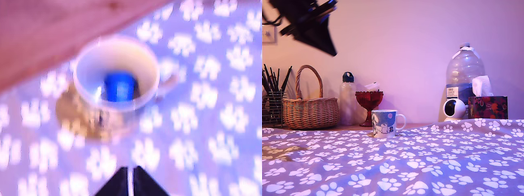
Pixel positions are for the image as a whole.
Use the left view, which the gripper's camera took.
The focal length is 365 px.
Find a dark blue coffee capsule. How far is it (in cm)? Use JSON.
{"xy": [119, 86], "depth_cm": 36.0}
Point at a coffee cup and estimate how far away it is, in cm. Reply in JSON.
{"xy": [88, 74], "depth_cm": 35.9}
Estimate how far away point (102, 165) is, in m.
0.362
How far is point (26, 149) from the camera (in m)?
0.367
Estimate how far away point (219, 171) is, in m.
0.362
